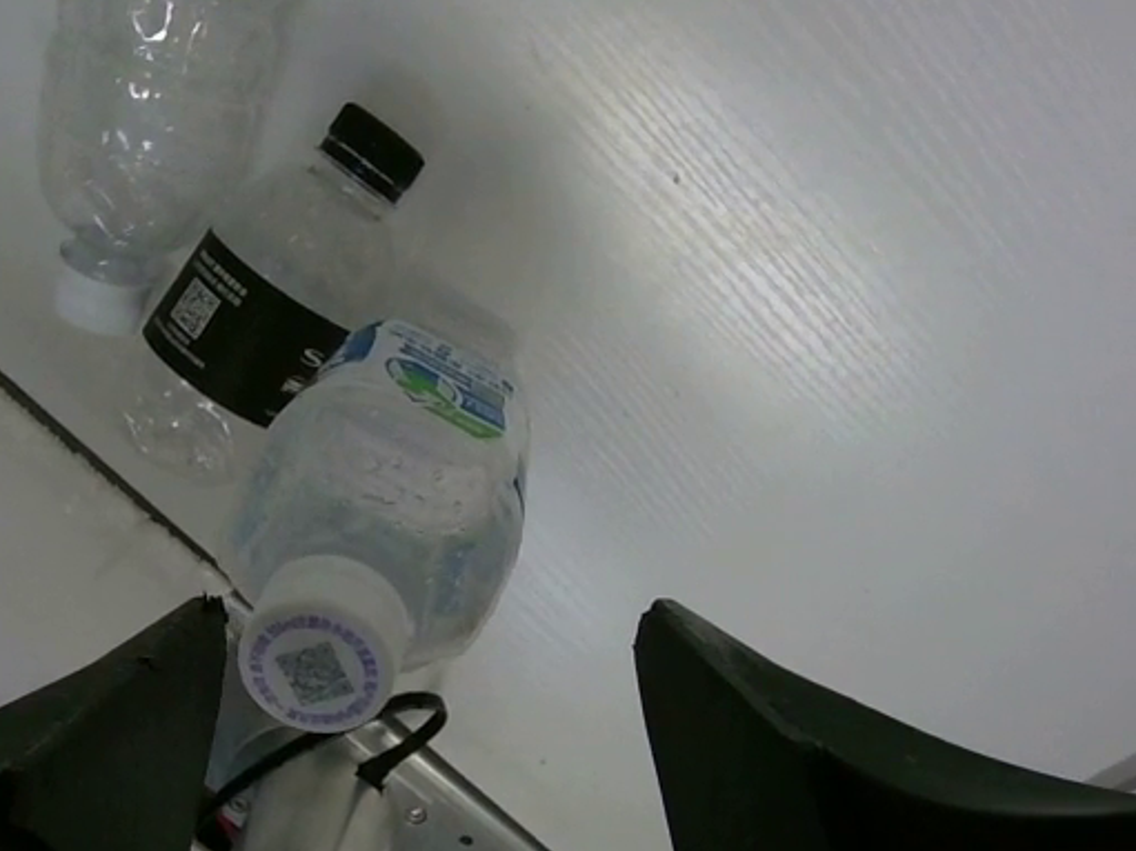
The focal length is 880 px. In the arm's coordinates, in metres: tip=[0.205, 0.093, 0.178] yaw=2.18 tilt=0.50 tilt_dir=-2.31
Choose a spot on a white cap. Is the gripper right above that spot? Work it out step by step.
White cap: at (327, 634)
Going straight down, the gripper lands at: (450, 531)
Error right in the image ≈ -0.019 m
Error up in the image ≈ -0.006 m
Image right, in the arm's axes = (cos(yaw), sin(yaw)) = (cos(2.18), sin(2.18)) = (-0.572, 0.820)
Image up, in the arm's axes = (-sin(yaw), cos(yaw)) = (-0.820, -0.572)
Move = error right × image right + error up × image up = -0.019 × (-0.572, 0.820) + (-0.006) × (-0.820, -0.572) = (0.016, -0.012) m
New position = tip + move = (0.205, 0.093) + (0.016, -0.012) = (0.221, 0.081) m
Distance to move = √(0.016² + (-0.012)²) = 0.02000 m
Lined up (within 0.02 m)? 0.02000 ≥ 0.02, so no
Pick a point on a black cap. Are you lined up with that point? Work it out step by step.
Black cap: at (381, 161)
Going straight down, the gripper lands at: (450, 531)
Error right in the image ≈ -0.036 m
Error up in the image ≈ 0.070 m
Image right, in the arm's axes = (cos(yaw), sin(yaw)) = (cos(2.18), sin(2.18)) = (-0.572, 0.820)
Image up, in the arm's axes = (-sin(yaw), cos(yaw)) = (-0.820, -0.572)
Move = error right × image right + error up × image up = -0.036 × (-0.572, 0.820) + 0.070 × (-0.820, -0.572) = (-0.037, -0.070) m
New position = tip + move = (0.205, 0.093) + (-0.037, -0.070) = (0.168, 0.023) m
Distance to move = √((-0.037)² + (-0.070)²) = 0.079 m
Lined up (within 0.02 m)? 0.079 ≥ 0.02, so no
